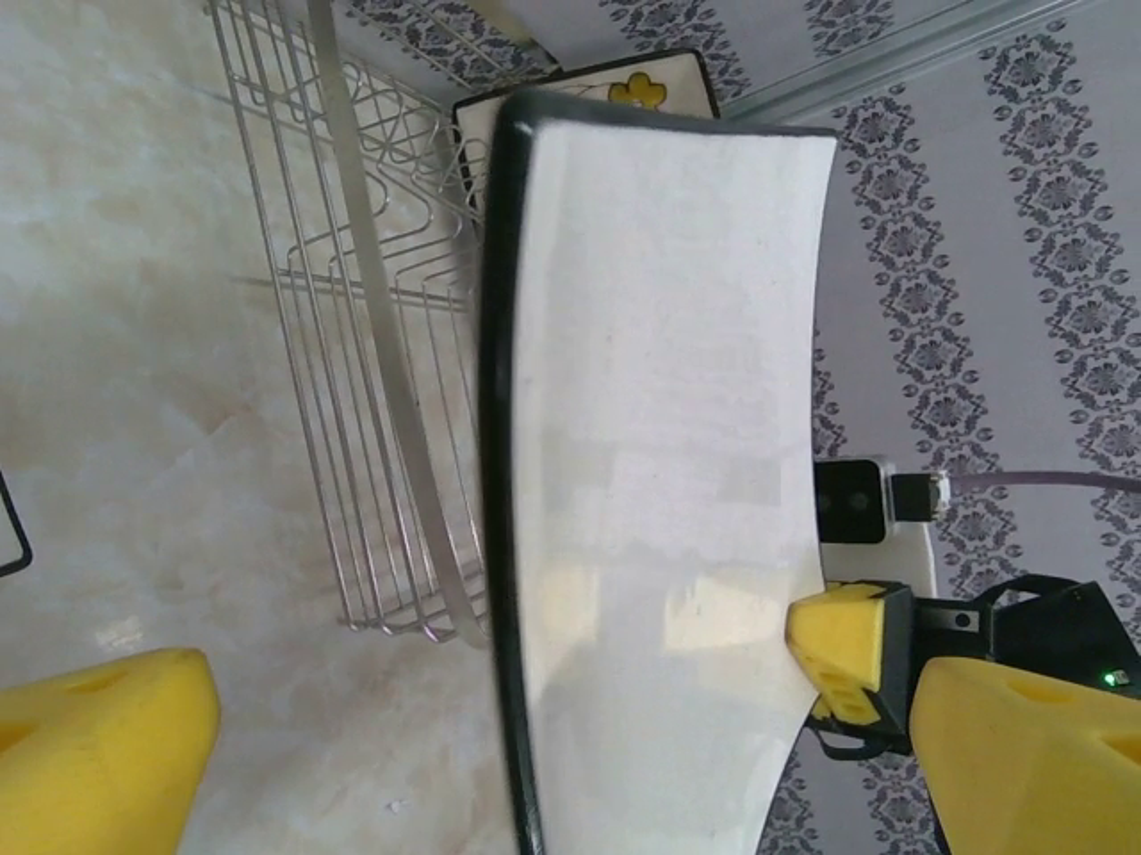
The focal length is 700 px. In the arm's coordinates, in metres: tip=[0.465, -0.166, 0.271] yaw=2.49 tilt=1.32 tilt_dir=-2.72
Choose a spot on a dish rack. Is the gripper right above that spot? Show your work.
Dish rack: pixel (405, 553)
Spot straight below the gripper: left of the image
Error right in the image ≈ 0.236 m
Error up in the image ≈ 0.155 m
Image right, in the arm's axes = (cos(yaw), sin(yaw)) = (cos(2.49), sin(2.49)) = (-0.795, 0.606)
Image up, in the arm's axes = (-sin(yaw), cos(yaw)) = (-0.606, -0.795)
Move = error right × image right + error up × image up = 0.236 × (-0.795, 0.606) + 0.155 × (-0.606, -0.795) = (-0.282, 0.020) m
Goal = tip + move = (0.465, -0.166) + (-0.282, 0.020) = (0.183, -0.146) m
Distance to move = √((-0.282)² + 0.020²) = 0.283 m
Lined up (within 0.02 m)? 0.283 ≥ 0.02, so no
